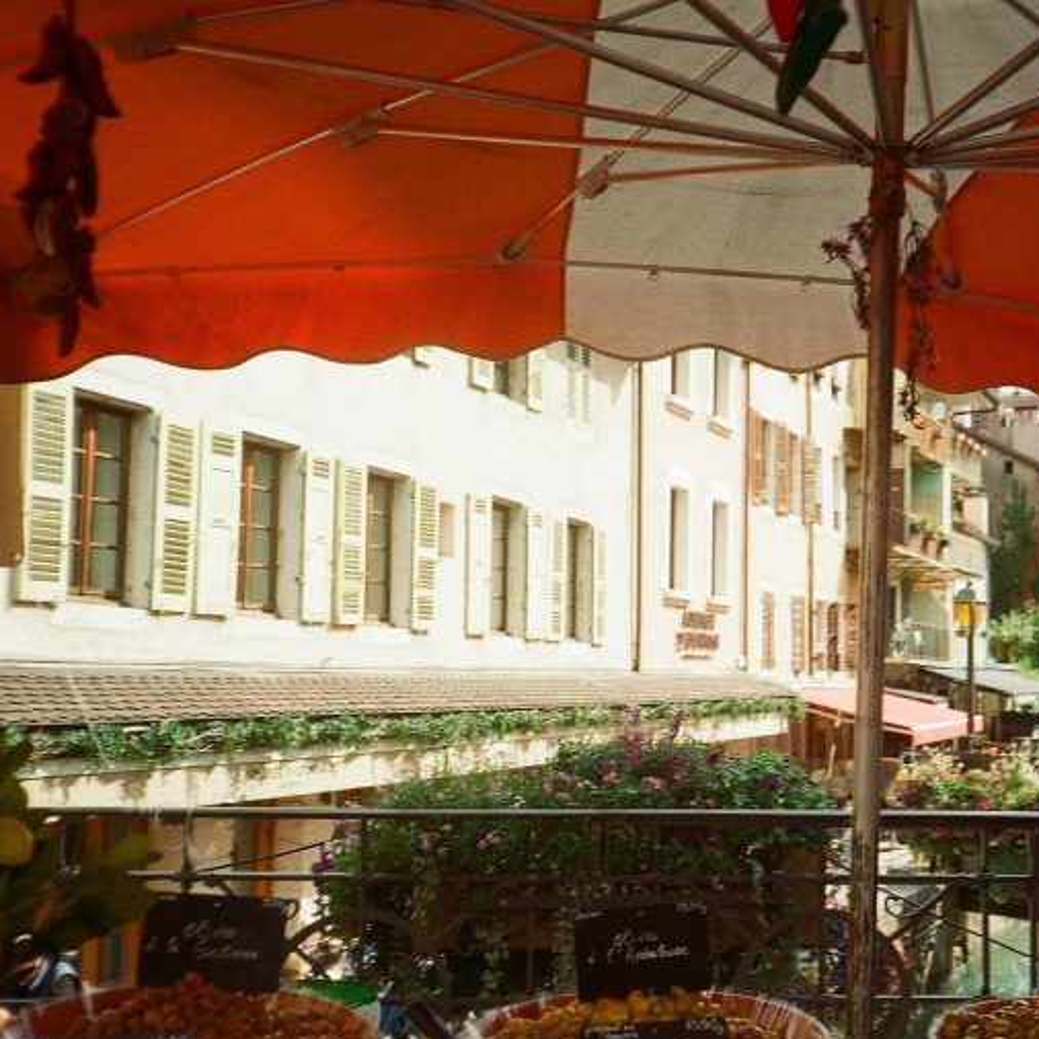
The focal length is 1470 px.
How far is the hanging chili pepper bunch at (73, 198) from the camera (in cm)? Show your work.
Opposite edges: (73, 0), (60, 355)
Real span ≈ 39.5 cm
Apparent span = sqrt((73 - 60)^2 + (355 - 0)^2) = 355 px
Distance = focal length * real span / apparent span = 1470 * 39.5 / 355 = 163.6 cm
